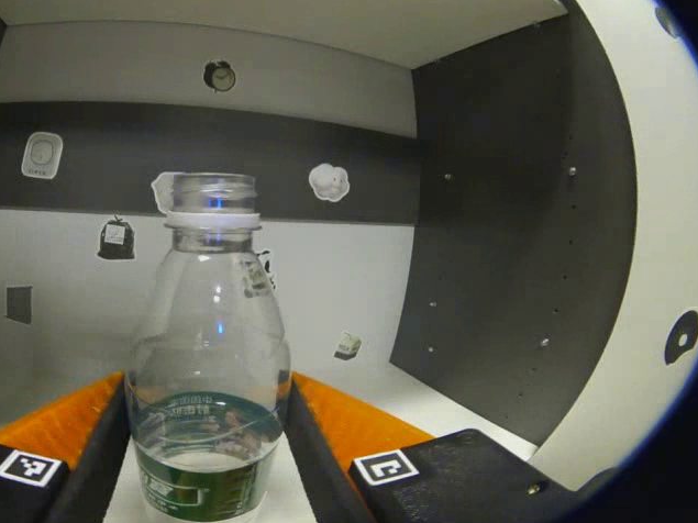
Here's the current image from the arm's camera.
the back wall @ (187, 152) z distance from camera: 280mm
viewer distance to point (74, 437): 74mm
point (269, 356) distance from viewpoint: 118mm
